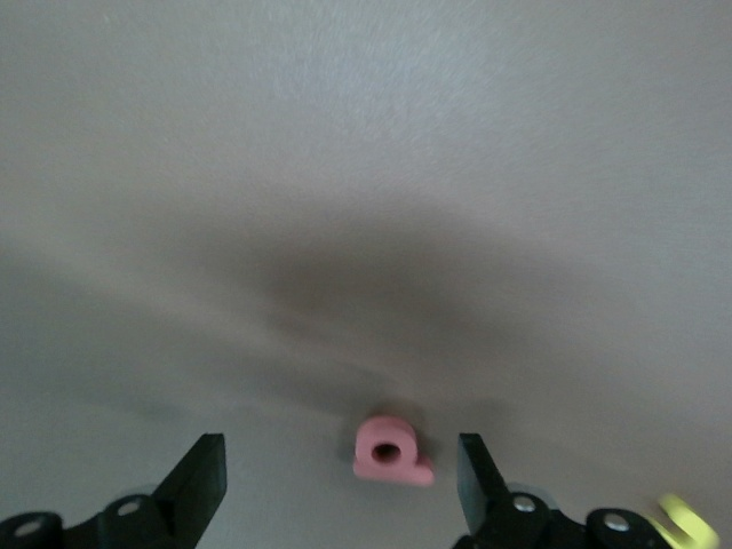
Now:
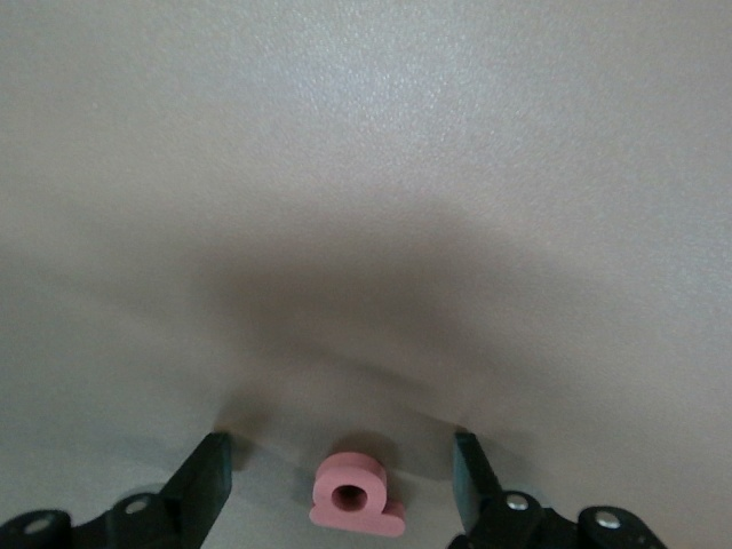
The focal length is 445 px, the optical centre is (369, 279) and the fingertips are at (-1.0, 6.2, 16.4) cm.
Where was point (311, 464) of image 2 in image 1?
[352, 426]
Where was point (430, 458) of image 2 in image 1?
[452, 419]
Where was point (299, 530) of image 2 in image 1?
[346, 481]
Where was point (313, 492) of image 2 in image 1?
[356, 449]
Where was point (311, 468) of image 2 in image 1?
[352, 428]
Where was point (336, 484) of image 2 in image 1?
[374, 443]
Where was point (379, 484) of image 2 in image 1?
[410, 442]
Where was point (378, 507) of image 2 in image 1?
[410, 461]
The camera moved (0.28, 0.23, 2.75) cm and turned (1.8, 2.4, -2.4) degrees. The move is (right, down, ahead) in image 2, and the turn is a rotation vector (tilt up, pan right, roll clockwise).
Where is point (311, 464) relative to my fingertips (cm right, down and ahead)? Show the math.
Same point in image 1: (352, 426)
Lens distortion: small
With the camera's turn undone = (352, 426) rotated by (-1.8, -2.4, 2.4) degrees = (326, 441)
Parallax in y = 441 − 464 = -23 px
Pixels from centre = 441 − 279 = 162 px
Depth = (focal length × move down − pixels from centre × move ahead) / parallax = (445 × 0.23 − 162 × 2.75) / (-23) = (102.35 − 445.5) / (-23) = -343.15 / (-23) = 14.9 cm
Right of the camera = (x − centre x) × depth / focal length = (311 − 369) × 14.9 / 445 = -1.9 cm
Down from the camera = (y − centre y) × depth / focal length = (464 − 279) × 14.9 / 445 = 6.2 cm
From the fingertips = (right, down, depth) − fingertips = (-1.9, 6.2, 14.9) − (-1.0, 6.2, 16.4) = (-0.9, 0.0, -1.5) cm
If I closed now, would that point be between the fingertips? yes
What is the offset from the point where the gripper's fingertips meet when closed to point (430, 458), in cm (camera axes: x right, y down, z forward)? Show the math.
Same point in image 1: (452, 419)
Lens distortion: small
With the camera's turn undone = (452, 419) rotated by (-1.8, -2.4, 2.4) degrees = (427, 437)
Parallax in y = 437 − 458 = -21 px
Pixels from centre = 437 − 279 = 158 px
Depth = (focal length × move down − pixels from centre × move ahead) / parallax = (445 × 0.23 − 158 × 2.75) / (-21) = (102.35 − 434.5) / (-21) = -332.15 / (-21) = 15.8 cm
Right of the camera = (x − centre x) × depth / focal length = (430 − 369) × 15.8 / 445 = 2.2 cm
Down from the camera = (y − centre y) × depth / focal length = (458 − 279) × 15.8 / 445 = 6.4 cm
From the fingertips = (right, down, depth) − fingertips = (2.2, 6.4, 15.8) − (-1.0, 6.2, 16.4) = (3.2, 0.2, -0.6) cm
If I closed now, would that point be between the fingertips? maybe
